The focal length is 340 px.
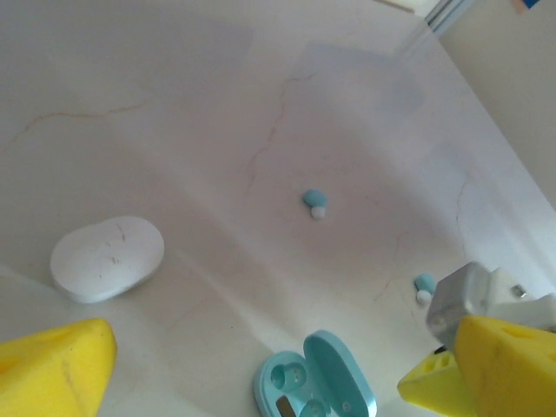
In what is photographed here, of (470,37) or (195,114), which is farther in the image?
(470,37)

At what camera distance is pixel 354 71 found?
1.542 ft

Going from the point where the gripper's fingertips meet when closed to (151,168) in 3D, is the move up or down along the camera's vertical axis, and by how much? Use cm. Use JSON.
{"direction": "up", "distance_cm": 6.4}

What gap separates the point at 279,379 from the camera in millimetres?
210

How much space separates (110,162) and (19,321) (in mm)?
113

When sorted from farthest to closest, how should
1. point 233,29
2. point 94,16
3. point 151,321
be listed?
point 233,29, point 94,16, point 151,321

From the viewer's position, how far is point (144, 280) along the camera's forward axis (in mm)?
214

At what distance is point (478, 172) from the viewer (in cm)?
50.2

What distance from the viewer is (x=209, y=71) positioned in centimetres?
33.3

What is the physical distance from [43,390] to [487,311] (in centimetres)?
15.0

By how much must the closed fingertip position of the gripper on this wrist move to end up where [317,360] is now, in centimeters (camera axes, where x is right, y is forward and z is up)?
(2.3, 11.9, -6.0)

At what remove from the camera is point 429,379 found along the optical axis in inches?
8.69

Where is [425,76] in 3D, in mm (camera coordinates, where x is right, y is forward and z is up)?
(251, 579, 224)

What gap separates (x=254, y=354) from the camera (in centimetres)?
22.5

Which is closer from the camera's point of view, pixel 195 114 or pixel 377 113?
pixel 195 114

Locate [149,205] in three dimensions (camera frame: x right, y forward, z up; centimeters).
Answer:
(-9.0, 23.9, 0.2)

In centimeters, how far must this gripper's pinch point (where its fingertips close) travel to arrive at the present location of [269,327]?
15.3

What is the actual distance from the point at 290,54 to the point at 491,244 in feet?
1.130

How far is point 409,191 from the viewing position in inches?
15.59

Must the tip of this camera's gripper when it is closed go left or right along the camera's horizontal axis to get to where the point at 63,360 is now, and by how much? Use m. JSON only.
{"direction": "left", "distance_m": 0.049}

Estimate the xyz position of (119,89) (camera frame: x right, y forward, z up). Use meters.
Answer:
(-0.128, 0.273, 0.096)

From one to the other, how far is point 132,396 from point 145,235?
88mm

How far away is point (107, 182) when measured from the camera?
23.3cm

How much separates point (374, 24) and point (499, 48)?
0.285 metres

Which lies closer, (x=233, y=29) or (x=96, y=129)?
(x=96, y=129)

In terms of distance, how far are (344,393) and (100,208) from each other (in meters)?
0.192

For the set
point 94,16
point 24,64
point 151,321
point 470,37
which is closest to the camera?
point 151,321
